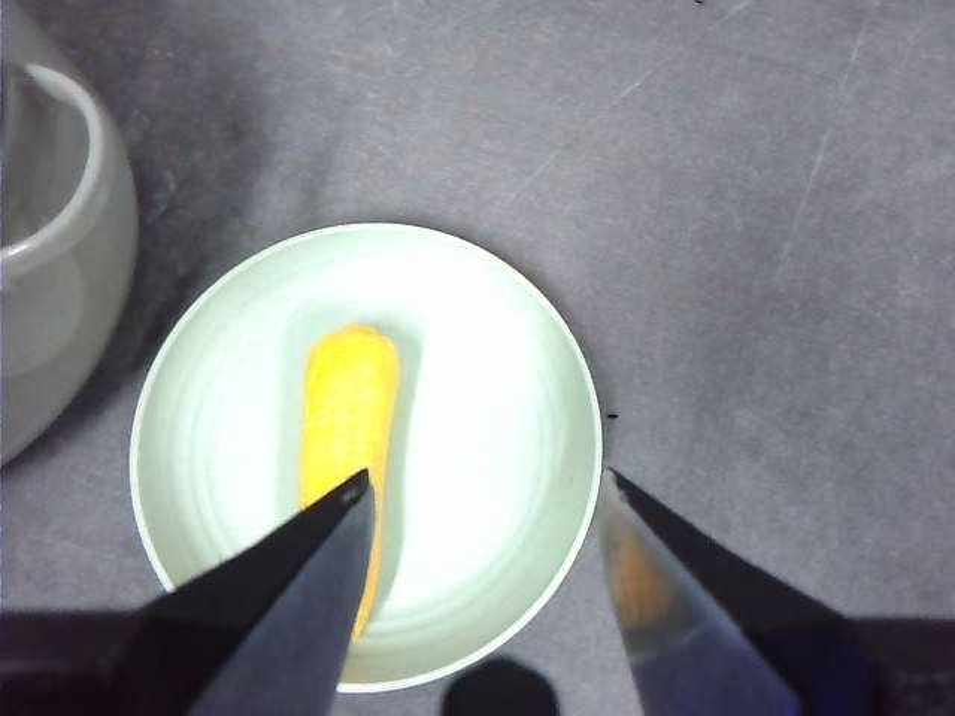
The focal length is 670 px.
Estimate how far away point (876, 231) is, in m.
0.360
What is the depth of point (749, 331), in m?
0.343
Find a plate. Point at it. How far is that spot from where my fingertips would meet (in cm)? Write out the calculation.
Where the fingertips would meet: at (488, 485), depth ≈ 13.4 cm
Plate: at (509, 372), depth ≈ 32.5 cm
Ahead = object depth − fingertip depth = 32.5 − 13.4 = 19.1 cm
Right of the fingertips ≈ 1.0 cm
Down from the fingertips ≈ -1.8 cm
Total distance = √(ahead² + right² + down²) = √(19.1² + 1.0² + (-1.8)²) = 19.2 cm
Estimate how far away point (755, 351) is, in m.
0.340
